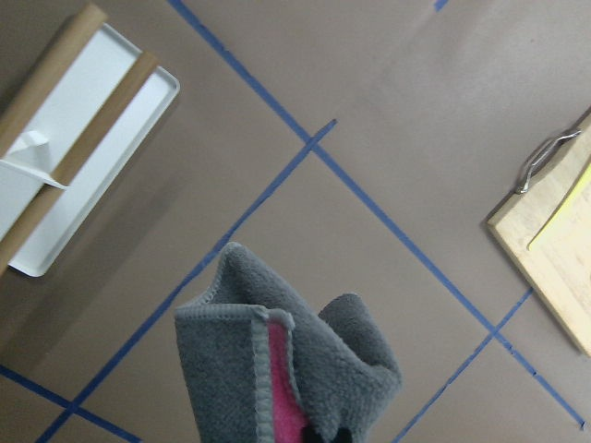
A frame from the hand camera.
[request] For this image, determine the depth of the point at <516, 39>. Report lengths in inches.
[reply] 20.5 inches.
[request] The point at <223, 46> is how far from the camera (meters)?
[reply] 0.429 meters.
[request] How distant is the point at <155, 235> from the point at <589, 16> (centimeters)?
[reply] 59.9 centimeters.
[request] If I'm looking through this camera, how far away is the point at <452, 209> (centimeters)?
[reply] 55.5 centimeters.
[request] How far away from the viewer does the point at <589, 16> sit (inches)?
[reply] 21.4 inches.
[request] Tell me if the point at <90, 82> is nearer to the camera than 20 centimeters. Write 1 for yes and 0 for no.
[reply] 0
